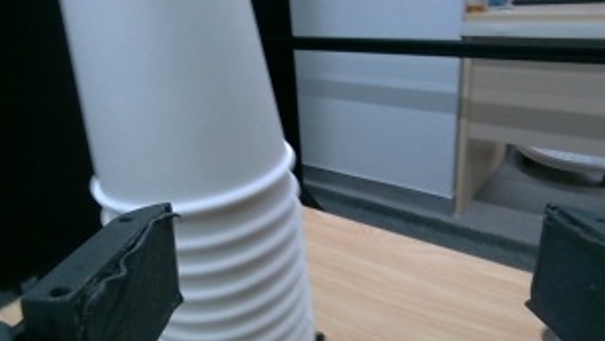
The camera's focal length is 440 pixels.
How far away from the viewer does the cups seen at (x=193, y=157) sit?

154 mm

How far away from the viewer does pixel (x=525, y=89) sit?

1333 mm

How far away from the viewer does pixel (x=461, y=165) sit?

1523 mm

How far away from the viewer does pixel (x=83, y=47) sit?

150 mm

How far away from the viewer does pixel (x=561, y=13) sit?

1202 mm

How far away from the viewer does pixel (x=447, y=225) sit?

1536 mm

